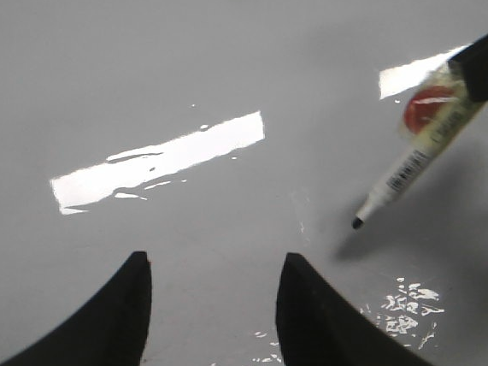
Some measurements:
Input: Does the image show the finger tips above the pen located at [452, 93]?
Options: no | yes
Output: no
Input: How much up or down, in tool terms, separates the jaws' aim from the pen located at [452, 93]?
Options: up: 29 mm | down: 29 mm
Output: up: 29 mm
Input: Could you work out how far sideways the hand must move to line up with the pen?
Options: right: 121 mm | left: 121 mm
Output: right: 121 mm
